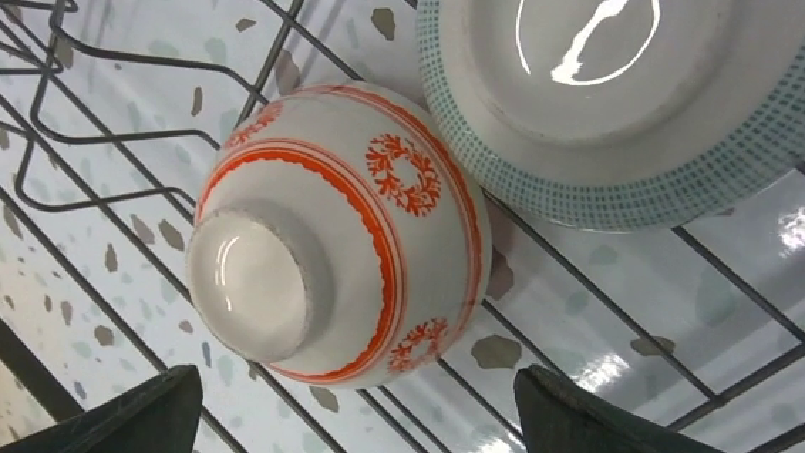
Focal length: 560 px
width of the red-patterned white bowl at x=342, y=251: 10 centimetres
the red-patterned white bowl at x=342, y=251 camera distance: 16 centimetres
